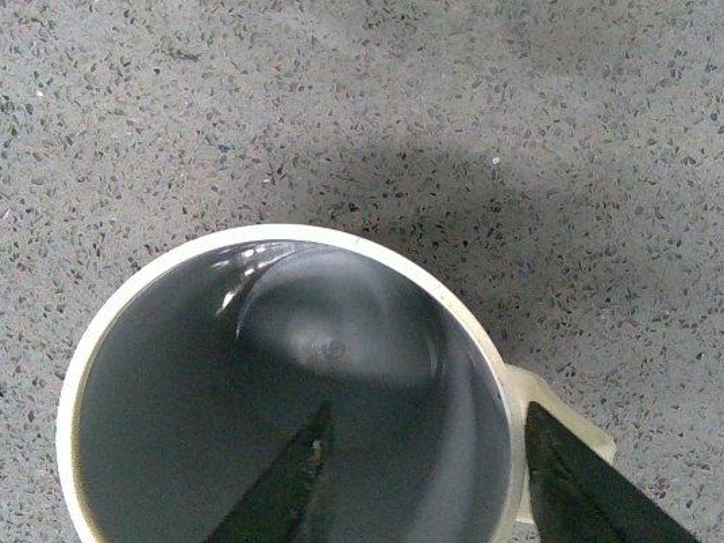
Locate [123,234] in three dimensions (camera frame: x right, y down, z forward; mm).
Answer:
(-83, -13, 188)

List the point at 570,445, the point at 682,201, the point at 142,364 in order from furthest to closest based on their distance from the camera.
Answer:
1. the point at 682,201
2. the point at 142,364
3. the point at 570,445

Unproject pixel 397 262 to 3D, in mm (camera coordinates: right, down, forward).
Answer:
(6, -1, 92)

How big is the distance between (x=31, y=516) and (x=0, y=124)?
14.0 cm

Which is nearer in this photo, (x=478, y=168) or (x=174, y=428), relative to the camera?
(x=174, y=428)

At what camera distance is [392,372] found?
0.182 meters

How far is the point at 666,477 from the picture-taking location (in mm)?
186

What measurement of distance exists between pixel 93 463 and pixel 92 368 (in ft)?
0.060

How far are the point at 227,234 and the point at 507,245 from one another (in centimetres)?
11.7

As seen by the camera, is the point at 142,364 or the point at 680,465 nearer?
the point at 142,364

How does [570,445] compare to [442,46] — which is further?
[442,46]

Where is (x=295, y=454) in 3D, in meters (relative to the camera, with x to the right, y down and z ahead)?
(-0.010, 0.028, 0.081)

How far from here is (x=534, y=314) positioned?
185 mm

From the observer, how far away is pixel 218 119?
18.6cm

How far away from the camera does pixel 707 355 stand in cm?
18.4

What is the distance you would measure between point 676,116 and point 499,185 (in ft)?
0.211

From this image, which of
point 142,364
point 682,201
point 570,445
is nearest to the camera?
point 570,445

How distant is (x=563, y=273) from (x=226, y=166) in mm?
122

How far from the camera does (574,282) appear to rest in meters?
0.184

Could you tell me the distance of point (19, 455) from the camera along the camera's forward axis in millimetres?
193

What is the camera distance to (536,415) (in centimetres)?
9.2

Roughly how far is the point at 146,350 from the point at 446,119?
0.122 meters

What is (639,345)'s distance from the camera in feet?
0.606
